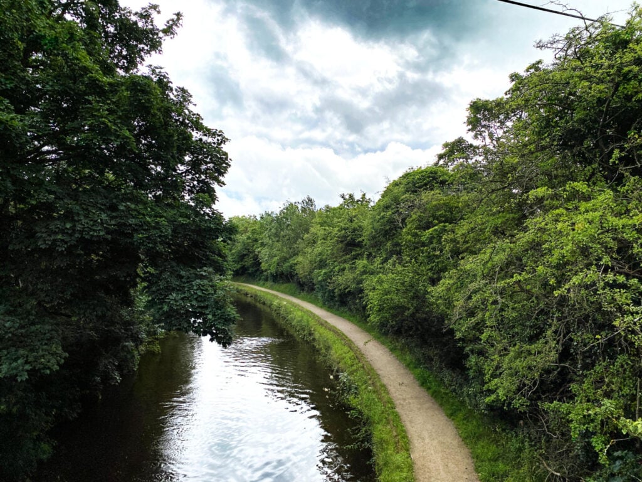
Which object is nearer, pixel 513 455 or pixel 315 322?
pixel 513 455

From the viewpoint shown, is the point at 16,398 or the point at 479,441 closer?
the point at 16,398

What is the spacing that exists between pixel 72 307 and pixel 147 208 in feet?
10.0

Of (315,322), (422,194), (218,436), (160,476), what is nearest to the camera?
(160,476)

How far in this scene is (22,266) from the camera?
7.43 metres

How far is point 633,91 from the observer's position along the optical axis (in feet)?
19.9

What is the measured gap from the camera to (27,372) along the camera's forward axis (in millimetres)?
7930

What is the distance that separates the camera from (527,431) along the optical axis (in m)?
7.86

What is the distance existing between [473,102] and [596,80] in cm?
1263

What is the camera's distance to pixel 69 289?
7.55 metres

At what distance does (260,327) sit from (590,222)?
959 inches

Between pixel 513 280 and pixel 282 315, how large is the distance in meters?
26.2

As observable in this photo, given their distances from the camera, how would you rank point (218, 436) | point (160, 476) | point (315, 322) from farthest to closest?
1. point (315, 322)
2. point (218, 436)
3. point (160, 476)

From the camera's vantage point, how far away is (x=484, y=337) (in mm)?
7012

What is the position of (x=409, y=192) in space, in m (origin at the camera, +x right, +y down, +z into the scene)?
(5.20, -2.85, 18.91)

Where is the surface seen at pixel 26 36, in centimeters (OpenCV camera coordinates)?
(-643, -445, 703)

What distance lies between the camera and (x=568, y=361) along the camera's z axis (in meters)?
6.60

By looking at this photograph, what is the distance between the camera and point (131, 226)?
795cm

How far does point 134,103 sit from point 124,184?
2.25 m

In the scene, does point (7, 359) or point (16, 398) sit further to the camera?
point (16, 398)

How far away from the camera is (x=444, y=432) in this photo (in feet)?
32.1

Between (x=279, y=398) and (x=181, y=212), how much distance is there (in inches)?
362

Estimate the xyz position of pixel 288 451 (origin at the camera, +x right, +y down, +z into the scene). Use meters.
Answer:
(-1.03, 6.69, 10.26)
